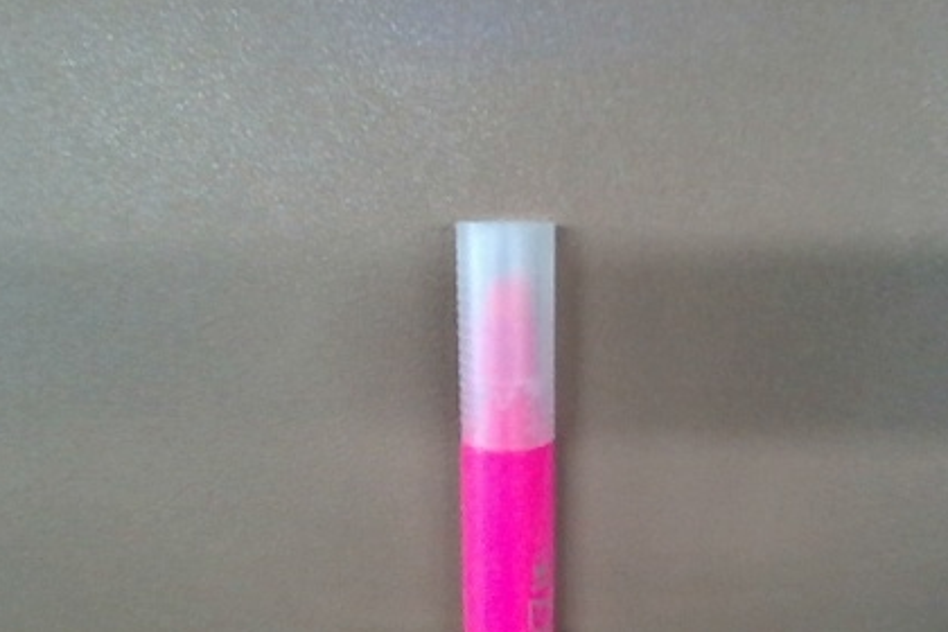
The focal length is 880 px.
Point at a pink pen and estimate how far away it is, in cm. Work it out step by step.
Location: (504, 258)
Endpoints: (463, 586), (551, 586)
Span in pixels = 551 − 463 = 88 px
Actual span ≈ 1.4 cm
Depth = focal length × actual span / span in pixels = 880 × 1.4 / 88 = 14.0 cm
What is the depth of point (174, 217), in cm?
14.1
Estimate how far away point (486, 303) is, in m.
0.13
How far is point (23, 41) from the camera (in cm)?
13.6
